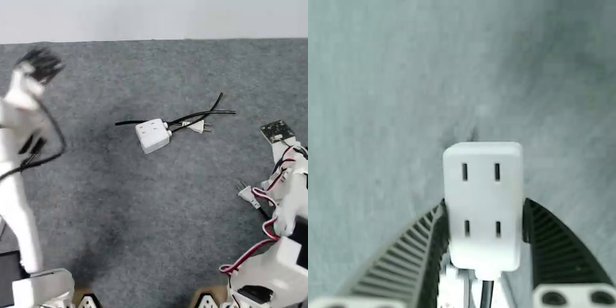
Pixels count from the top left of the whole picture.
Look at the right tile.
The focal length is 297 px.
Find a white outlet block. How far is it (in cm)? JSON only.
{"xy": [482, 198], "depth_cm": 11.9}
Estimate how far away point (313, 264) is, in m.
0.339
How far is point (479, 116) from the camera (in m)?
0.265
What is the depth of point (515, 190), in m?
0.117
